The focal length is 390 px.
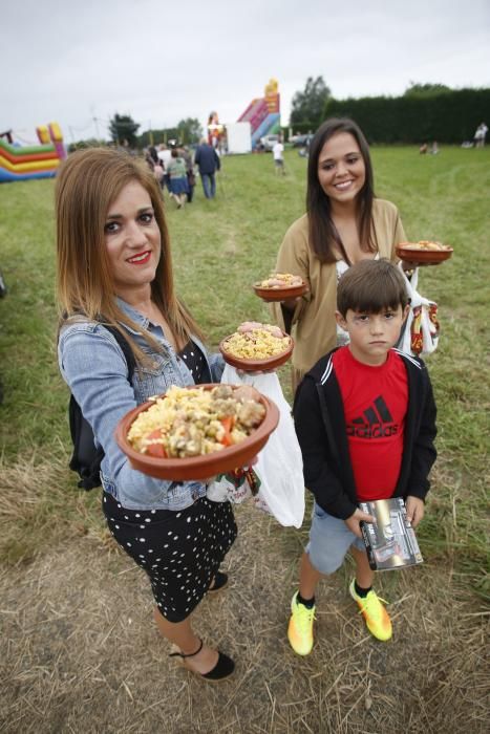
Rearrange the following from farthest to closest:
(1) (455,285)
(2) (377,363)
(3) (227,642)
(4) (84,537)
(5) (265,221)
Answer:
(5) (265,221) > (1) (455,285) > (4) (84,537) > (3) (227,642) > (2) (377,363)

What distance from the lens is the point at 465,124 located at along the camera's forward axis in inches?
1040

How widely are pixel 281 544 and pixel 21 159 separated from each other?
87.4 ft

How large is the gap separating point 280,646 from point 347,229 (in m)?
2.35

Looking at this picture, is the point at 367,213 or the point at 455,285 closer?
the point at 367,213

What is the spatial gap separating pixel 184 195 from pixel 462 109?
78.3 feet

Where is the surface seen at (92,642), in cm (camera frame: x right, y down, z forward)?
(-85, 154, 218)

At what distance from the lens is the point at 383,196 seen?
12234 millimetres

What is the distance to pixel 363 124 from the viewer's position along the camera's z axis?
2939 cm

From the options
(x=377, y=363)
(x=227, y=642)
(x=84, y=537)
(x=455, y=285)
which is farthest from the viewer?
(x=455, y=285)

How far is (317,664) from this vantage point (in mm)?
2014

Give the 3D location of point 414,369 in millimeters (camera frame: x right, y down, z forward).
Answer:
(751, 12, 1723)

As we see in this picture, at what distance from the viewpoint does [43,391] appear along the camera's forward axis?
413 centimetres

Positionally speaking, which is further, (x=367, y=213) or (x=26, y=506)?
(x=26, y=506)

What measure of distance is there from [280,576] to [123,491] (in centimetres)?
177

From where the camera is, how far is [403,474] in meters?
1.79

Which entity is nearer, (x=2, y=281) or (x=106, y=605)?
(x=106, y=605)

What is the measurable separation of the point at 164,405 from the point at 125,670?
1.80 m

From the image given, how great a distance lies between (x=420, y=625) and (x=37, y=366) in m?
4.44

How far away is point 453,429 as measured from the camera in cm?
328

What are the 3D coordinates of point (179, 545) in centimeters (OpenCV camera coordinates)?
(-26, 70, 153)

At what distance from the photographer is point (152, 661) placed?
207 centimetres

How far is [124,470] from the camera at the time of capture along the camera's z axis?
104 cm
